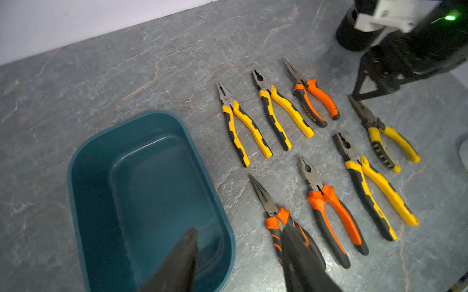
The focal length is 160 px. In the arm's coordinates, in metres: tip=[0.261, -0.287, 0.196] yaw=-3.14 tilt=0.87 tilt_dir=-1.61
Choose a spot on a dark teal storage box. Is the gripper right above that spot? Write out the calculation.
Dark teal storage box: at (142, 191)
Where the gripper would land: (232, 227)
Error right in the picture ≈ -0.148 m
Error up in the picture ≈ 0.048 m
Picture right, in the arm's axes = (cos(yaw), sin(yaw)) = (cos(-3.14), sin(-3.14)) = (-1.000, -0.002)
Picture up, in the arm's axes = (-sin(yaw), cos(yaw)) = (0.002, -1.000)
Move = error right × picture right + error up × picture up = -0.148 × (-1.000, -0.002) + 0.048 × (0.002, -1.000) = (0.148, -0.048) m
Target = tip + move = (0.261, -0.287) + (0.148, -0.048) = (0.409, -0.335) m
Distance to move = √(0.148² + (-0.048)²) = 0.156 m
Lined up (within 0.02 m)? 0.156 ≥ 0.02, so no
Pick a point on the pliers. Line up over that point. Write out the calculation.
Pliers: at (303, 85)
Where the gripper would land: (232, 227)
Error right in the picture ≈ 0.142 m
Error up in the picture ≈ 0.242 m
Picture right, in the arm's axes = (cos(yaw), sin(yaw)) = (cos(-3.14), sin(-3.14)) = (-1.000, -0.002)
Picture up, in the arm's axes = (-sin(yaw), cos(yaw)) = (0.002, -1.000)
Move = error right × picture right + error up × picture up = 0.142 × (-1.000, -0.002) + 0.242 × (0.002, -1.000) = (-0.142, -0.242) m
Target = tip + move = (0.261, -0.287) + (-0.142, -0.242) = (0.119, -0.529) m
Distance to move = √((-0.142)² + (-0.242)²) = 0.281 m
Lined up before the move (within 0.02 m)? 0.281 ≥ 0.02, so no
